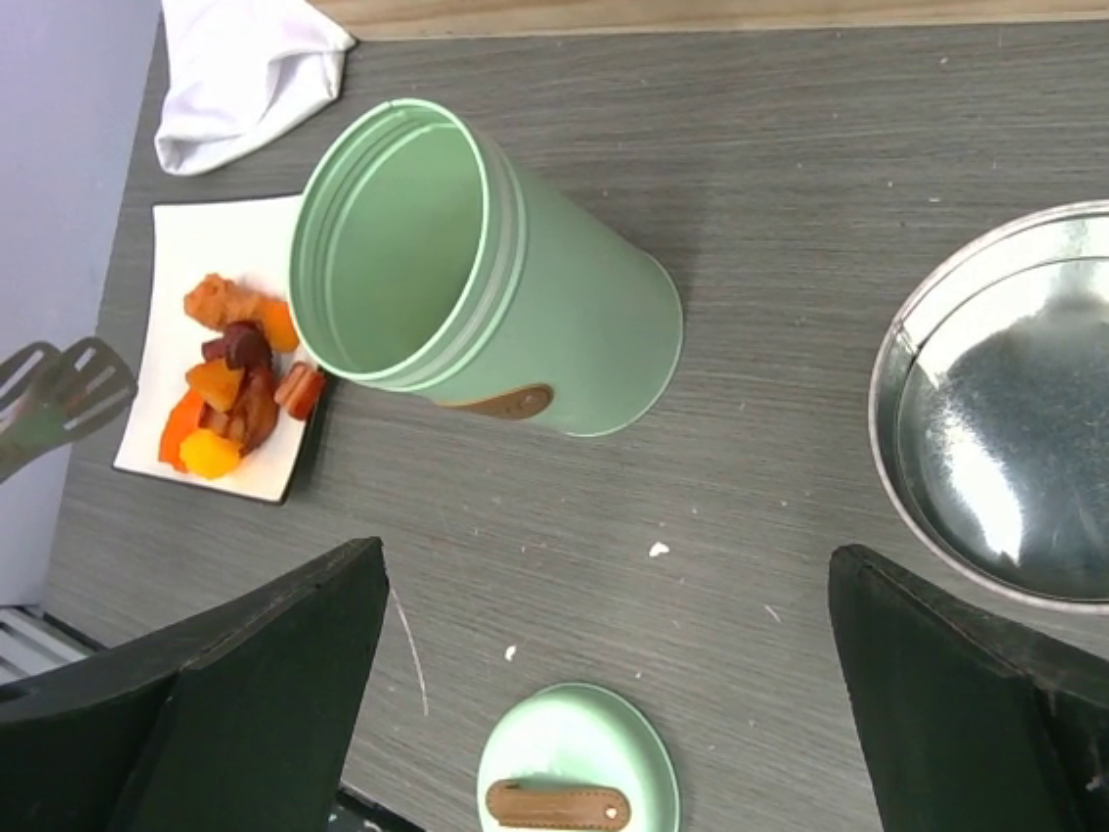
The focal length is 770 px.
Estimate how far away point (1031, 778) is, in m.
0.078
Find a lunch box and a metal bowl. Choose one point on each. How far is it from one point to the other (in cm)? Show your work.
Lunch box: at (487, 284), depth ≈ 26.4 cm
Metal bowl: at (1076, 400), depth ≈ 29.7 cm
Gap across the image ≈ 22.7 cm
Depth gap = 29.7 − 26.4 = 3.3 cm
Total distance = √(gap across the image² + depth gap²) = √(22.7² + 3.3²) = 22.9 cm
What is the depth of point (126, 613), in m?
0.611
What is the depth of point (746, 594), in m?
0.361
